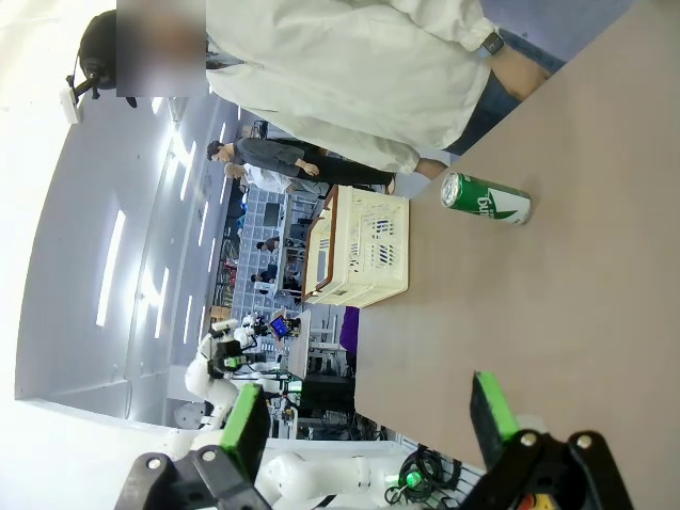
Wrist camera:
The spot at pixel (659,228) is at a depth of 31.6 cm.
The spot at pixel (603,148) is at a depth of 40.2 cm.
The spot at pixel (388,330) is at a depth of 103.5 cm.
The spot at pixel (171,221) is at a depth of 466.4 cm.
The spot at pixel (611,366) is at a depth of 35.5 cm.
